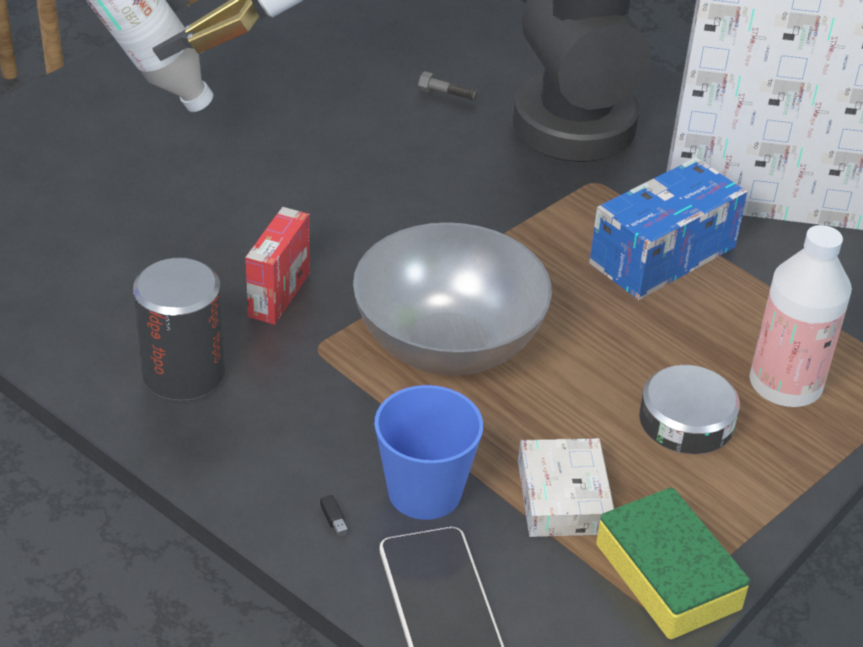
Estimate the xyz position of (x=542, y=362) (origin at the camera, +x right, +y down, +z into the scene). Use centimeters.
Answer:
(10.2, 3.6, 148.9)

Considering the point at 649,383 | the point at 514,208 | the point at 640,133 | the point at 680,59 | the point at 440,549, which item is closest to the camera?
the point at 440,549

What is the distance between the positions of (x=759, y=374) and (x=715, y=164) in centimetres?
27.0

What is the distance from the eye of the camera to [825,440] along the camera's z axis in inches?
56.30

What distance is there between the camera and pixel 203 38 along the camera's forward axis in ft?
4.884

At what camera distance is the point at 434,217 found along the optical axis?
164.4 centimetres

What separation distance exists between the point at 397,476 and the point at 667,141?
628 mm

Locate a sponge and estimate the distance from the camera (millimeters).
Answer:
(672, 562), 1270 millimeters

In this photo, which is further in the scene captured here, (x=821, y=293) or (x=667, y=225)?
(x=667, y=225)

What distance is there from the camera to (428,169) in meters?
1.705

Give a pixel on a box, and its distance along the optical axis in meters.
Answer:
[564, 486], 1.338 meters

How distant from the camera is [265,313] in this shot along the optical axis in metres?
1.507

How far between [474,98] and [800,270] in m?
0.534

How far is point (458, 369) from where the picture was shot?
1.416 m

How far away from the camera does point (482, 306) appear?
152.9 cm

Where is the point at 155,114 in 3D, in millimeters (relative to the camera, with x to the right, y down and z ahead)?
(-301, -229, 1759)

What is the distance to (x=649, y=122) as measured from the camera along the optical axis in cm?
178.8

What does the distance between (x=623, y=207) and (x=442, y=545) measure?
416 mm
